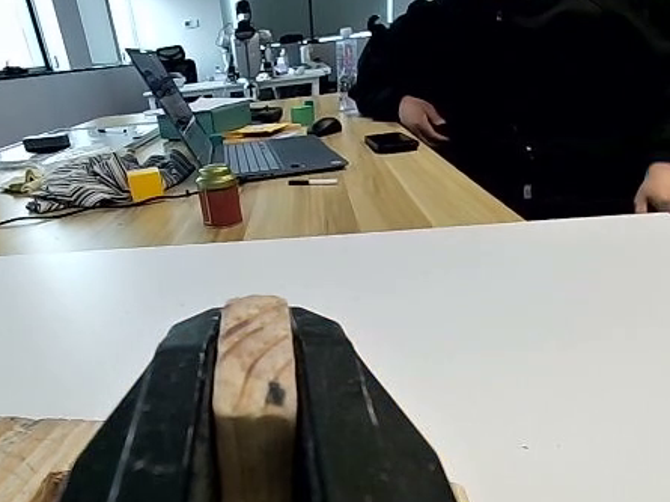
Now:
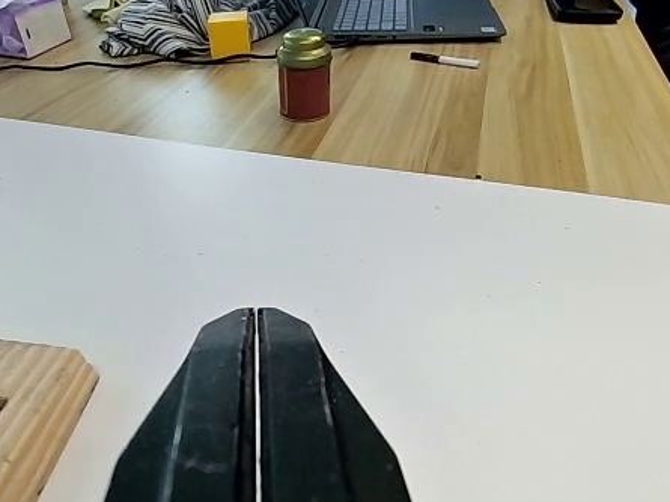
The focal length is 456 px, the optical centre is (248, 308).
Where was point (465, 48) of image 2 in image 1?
[324, 175]
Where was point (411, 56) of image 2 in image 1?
[289, 183]
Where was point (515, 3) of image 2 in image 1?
[347, 148]
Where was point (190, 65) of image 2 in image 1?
[115, 209]
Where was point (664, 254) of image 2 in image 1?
[499, 249]
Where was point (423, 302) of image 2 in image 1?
[362, 300]
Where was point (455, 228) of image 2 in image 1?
[363, 261]
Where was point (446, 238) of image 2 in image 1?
[360, 267]
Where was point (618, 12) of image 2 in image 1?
[416, 143]
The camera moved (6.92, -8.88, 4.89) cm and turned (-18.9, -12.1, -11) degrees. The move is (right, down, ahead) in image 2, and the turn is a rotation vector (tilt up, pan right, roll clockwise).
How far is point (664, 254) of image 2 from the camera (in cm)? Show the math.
Match in image 1: (499, 249)
Lens distortion: small
Without the rotation = (499, 249) rotated by (18.9, 12.1, 11) degrees = (703, 135)
Disparity in y = 135 − 254 = -119 px
Pixels from centre = 135 − 308 = -173 px
Depth = (focal length × move down − pixels from centre × move ahead) ÷ disparity = (456 × (-8.88) − (-173) × 4.89) ÷ (-119) = (-4049.28 − (-845.97)) ÷ (-119) = -3203.31 ÷ (-119) = 26.9 cm
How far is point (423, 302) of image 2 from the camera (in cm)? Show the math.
Match in image 1: (362, 300)
Lens distortion: small
Without the rotation = (362, 300) rotated by (18.9, 12.1, 11) degrees = (497, 172)
Disparity in y = 172 − 302 = -130 px
Pixels from centre = 172 − 308 = -136 px
Depth = (focal length × move down − pixels from centre × move ahead) ÷ disparity = (456 × (-8.88) − (-136) × 4.89) ÷ (-130) = (-4049.28 − (-665.04)) ÷ (-130) = -3384.24 ÷ (-130) = 26.0 cm
